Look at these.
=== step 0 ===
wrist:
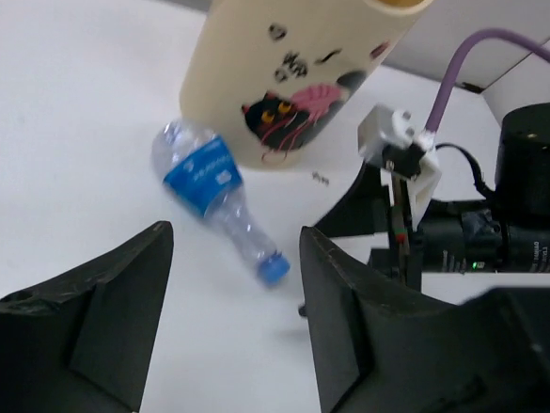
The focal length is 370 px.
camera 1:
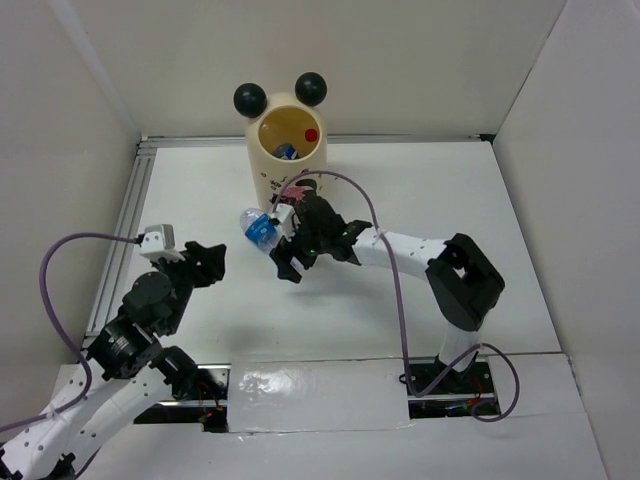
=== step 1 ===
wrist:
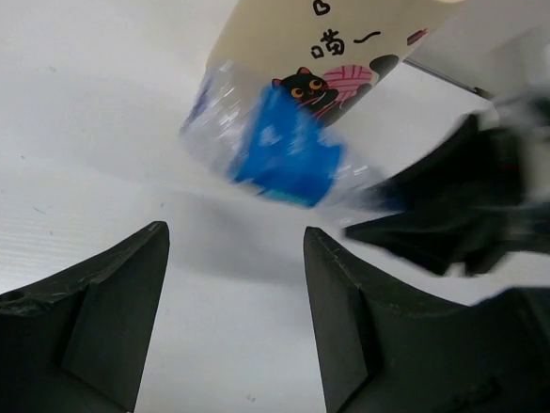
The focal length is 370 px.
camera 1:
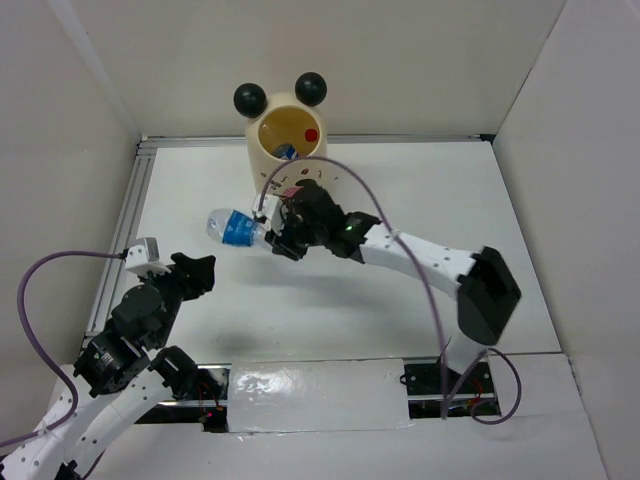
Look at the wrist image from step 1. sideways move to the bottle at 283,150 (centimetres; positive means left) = -2.7
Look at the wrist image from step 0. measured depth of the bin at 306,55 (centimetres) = 34.1
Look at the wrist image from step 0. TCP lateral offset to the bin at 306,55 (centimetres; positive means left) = -5.7
